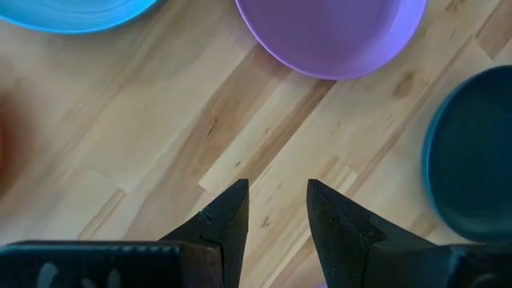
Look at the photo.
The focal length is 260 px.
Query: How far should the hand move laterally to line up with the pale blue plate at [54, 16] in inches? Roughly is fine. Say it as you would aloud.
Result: Left seven inches.
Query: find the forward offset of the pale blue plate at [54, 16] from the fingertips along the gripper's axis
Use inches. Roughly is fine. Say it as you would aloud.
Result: Five inches.
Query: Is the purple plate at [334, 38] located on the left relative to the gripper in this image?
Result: No.
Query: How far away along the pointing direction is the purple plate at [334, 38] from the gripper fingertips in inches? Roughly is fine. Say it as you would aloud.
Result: Eight inches.
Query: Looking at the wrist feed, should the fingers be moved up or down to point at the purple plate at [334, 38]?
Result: Up.
